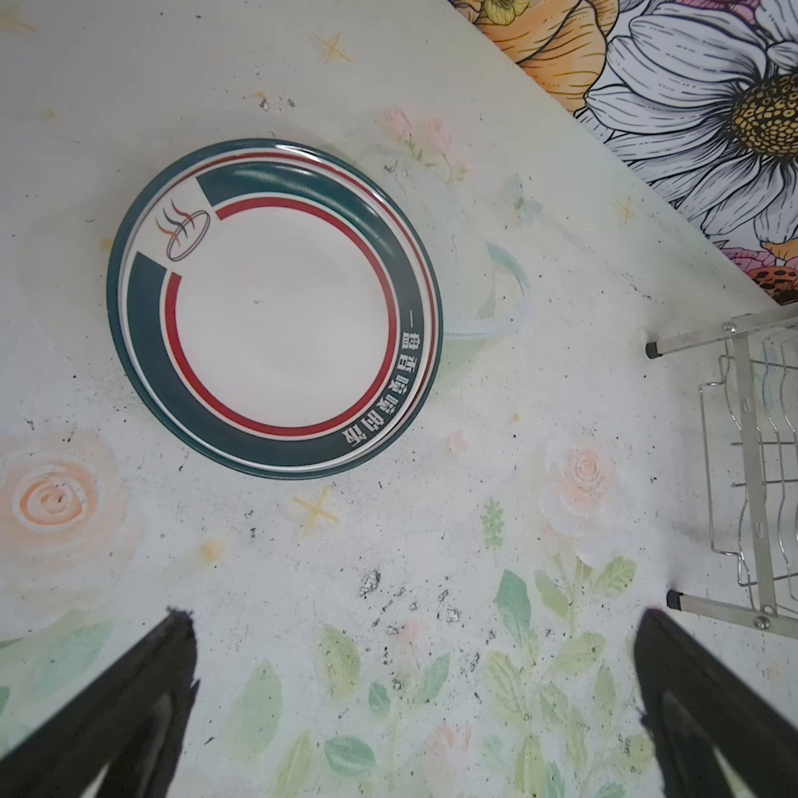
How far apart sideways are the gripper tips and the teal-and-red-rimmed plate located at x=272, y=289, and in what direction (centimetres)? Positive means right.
-9.1

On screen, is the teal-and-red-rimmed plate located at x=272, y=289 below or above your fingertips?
above

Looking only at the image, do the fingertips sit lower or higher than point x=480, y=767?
higher

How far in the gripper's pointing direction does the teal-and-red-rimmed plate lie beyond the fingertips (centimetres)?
22.6

